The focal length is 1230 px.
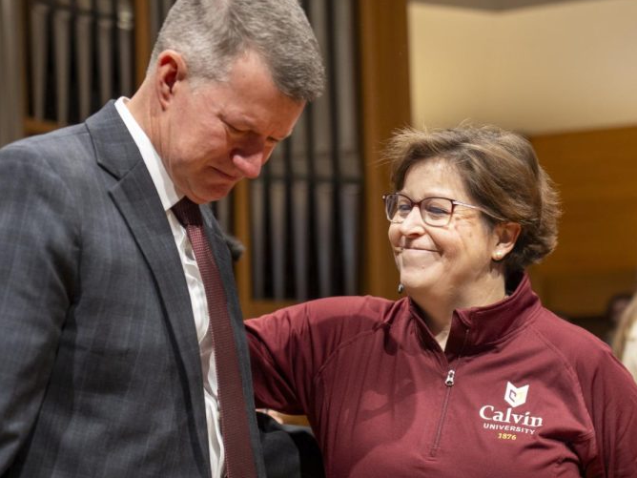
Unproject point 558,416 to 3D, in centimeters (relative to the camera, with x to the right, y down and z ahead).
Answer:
(38, 28, 192)

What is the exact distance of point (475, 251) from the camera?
2035mm

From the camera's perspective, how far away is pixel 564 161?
7681mm

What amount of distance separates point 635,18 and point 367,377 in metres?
4.55

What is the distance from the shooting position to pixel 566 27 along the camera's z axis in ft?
20.5

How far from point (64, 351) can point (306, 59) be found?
1.65ft

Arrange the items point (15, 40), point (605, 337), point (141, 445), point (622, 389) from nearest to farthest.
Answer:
point (141, 445) < point (622, 389) < point (15, 40) < point (605, 337)

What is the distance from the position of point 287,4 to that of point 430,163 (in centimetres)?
50

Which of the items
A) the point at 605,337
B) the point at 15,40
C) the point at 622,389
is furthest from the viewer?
the point at 605,337

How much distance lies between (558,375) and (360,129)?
2.95 m

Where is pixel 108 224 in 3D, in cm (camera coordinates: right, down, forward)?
(-27, -2, 159)

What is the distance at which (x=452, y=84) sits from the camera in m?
6.83

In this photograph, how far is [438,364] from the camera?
201cm

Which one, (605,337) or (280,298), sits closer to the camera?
(280,298)

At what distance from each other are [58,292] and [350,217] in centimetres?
332

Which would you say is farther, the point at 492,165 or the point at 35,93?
the point at 35,93

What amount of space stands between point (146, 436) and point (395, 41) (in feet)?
11.8

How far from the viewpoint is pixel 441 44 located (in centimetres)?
639

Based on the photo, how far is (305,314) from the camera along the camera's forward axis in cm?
213

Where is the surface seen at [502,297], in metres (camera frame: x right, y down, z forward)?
(0.32, 0.10, 2.10)

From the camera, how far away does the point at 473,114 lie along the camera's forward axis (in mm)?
7172

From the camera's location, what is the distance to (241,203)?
473 centimetres
